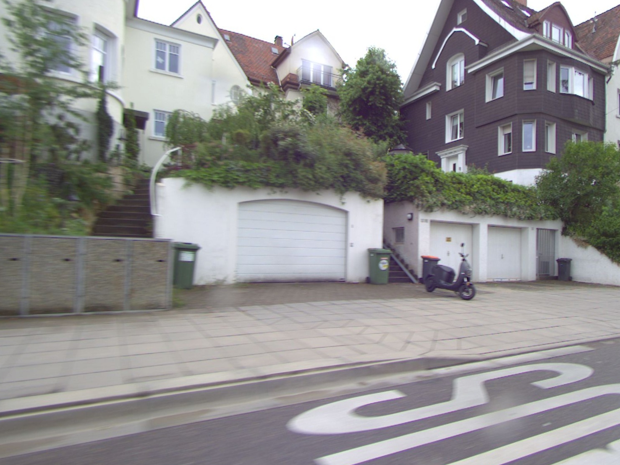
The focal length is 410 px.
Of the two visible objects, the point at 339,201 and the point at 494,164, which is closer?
the point at 339,201

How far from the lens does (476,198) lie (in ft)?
49.0

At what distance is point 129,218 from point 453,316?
26.1ft

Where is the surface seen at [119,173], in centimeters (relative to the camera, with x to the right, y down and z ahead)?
(-520, -155, 1191)

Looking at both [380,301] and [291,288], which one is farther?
[291,288]

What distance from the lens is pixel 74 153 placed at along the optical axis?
995 centimetres

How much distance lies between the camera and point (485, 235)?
15.9 m

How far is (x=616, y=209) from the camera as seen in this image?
15.5 meters

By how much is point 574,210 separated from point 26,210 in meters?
18.8

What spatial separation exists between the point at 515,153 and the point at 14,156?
20.4 m

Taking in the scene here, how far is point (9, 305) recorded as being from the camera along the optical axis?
6.65 meters

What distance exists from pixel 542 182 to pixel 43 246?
18.8 m

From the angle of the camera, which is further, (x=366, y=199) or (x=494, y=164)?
(x=494, y=164)

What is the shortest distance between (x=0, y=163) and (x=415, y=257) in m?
11.2

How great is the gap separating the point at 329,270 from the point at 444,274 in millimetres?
3513

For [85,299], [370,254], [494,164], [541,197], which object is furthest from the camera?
[494,164]

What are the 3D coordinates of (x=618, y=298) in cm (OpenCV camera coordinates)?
(838, 171, 1052)

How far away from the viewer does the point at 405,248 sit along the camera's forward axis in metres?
14.5

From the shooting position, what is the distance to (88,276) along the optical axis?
7.07 m

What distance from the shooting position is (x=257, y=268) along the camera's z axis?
11682mm

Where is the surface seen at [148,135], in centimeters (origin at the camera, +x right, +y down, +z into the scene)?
(-699, -407, 1881)

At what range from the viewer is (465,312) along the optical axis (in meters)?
7.89

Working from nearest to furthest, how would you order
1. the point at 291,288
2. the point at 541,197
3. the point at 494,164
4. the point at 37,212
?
the point at 37,212
the point at 291,288
the point at 541,197
the point at 494,164
